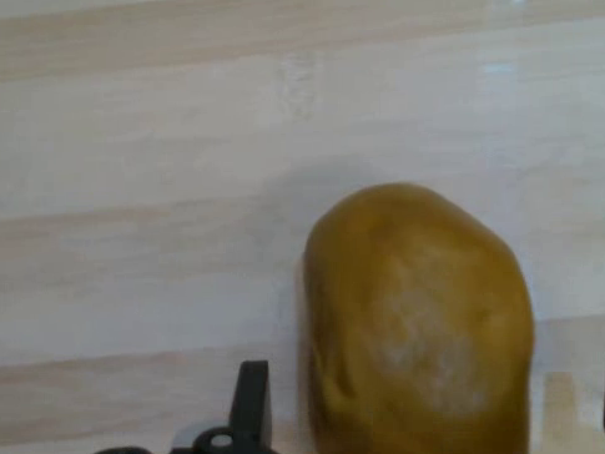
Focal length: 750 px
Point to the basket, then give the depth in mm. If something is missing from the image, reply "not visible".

not visible

The potato at (418,341) is less than 300 mm from camera, true? Answer yes or no. If something is missing from the image, reply "not visible".

Yes.

What is the distance between the camera and the spot at pixel (528,159)?

Approximately 243 mm.

Can you measure the spot at pixel (145,39) to the spot at pixel (135,286)?

Approximately 86 mm.

